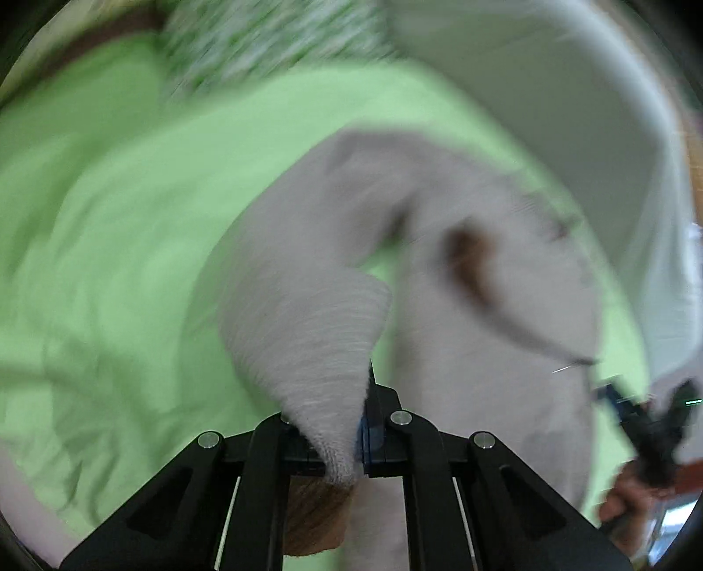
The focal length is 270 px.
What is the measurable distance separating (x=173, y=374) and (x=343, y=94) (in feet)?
1.125

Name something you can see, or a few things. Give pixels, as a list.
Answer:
- lime-green bed sheet [110, 229]
- green patterned pillow [246, 39]
- sweater [496, 351]
- pale striped cushion [285, 33]
- brown cuff [314, 522]

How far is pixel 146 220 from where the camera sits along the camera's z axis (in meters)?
0.158

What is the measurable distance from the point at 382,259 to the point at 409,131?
0.613 feet

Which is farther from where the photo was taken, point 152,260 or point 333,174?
point 333,174

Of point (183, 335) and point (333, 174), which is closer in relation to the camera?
point (183, 335)

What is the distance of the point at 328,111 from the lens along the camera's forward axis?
24.7cm

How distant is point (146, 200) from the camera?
162 millimetres

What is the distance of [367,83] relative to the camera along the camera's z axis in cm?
29.8

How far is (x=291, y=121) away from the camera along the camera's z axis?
224mm

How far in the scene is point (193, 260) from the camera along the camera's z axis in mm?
160

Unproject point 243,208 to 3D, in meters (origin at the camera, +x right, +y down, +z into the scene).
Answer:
(-0.076, -0.062, 0.179)

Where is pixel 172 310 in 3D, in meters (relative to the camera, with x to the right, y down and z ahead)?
(-0.115, 0.011, 0.149)

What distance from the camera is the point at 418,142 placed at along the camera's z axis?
0.268 metres

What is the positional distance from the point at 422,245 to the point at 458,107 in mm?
289

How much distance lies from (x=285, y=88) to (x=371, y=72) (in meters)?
0.141

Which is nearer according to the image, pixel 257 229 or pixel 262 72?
pixel 257 229

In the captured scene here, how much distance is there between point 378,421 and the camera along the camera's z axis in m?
0.077
